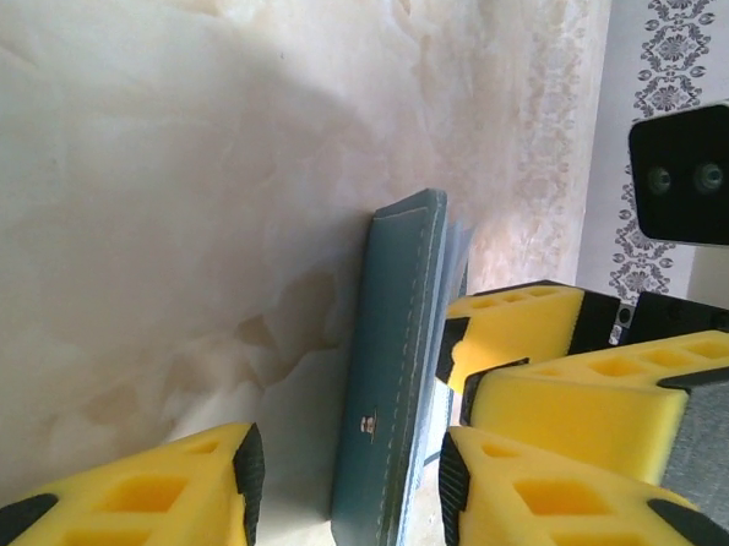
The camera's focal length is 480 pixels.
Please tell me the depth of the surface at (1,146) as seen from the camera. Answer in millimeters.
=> 64 mm.
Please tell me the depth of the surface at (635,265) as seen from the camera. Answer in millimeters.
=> 657 mm.
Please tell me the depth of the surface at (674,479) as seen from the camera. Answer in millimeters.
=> 96 mm.
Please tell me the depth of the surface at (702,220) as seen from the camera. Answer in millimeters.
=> 154 mm.
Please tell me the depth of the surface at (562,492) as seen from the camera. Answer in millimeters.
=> 72 mm.
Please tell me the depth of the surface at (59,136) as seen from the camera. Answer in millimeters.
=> 71 mm.
